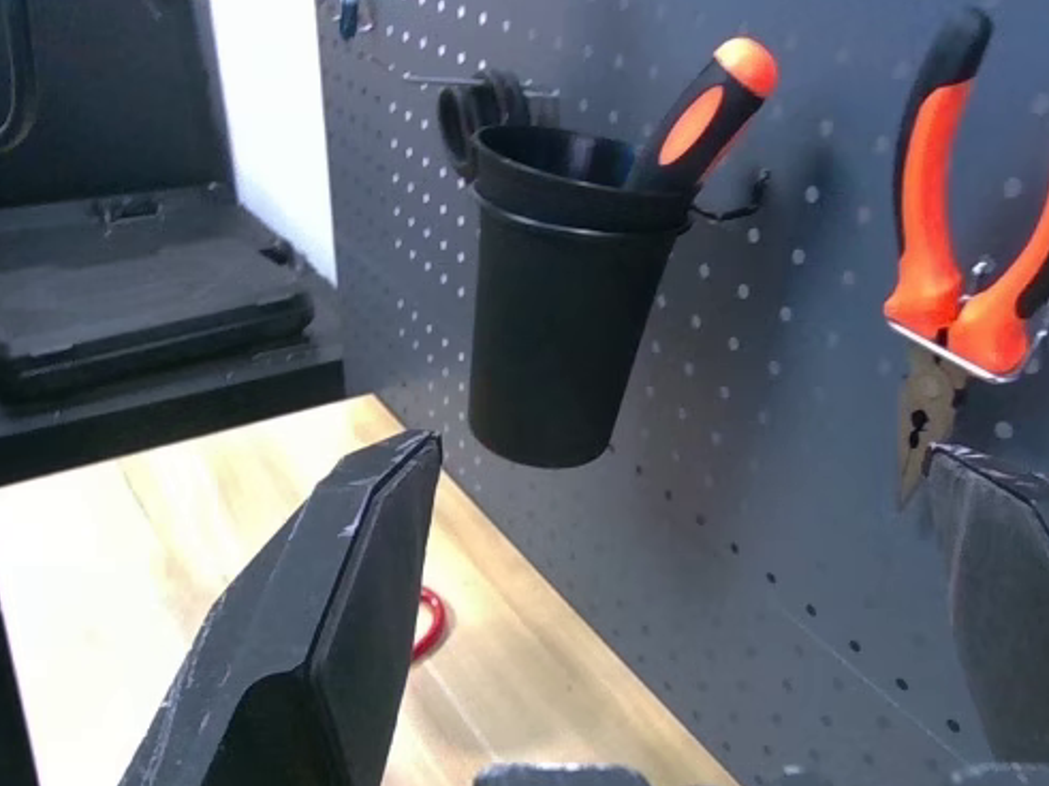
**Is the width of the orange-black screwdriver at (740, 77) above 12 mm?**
yes

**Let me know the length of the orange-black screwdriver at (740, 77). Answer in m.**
Approximately 0.056 m.

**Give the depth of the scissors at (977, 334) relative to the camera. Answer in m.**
The camera is 0.238 m from the scissors at (977, 334).

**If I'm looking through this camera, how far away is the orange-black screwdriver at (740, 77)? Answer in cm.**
26.6 cm.

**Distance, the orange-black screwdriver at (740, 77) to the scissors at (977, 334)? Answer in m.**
0.108 m or so.

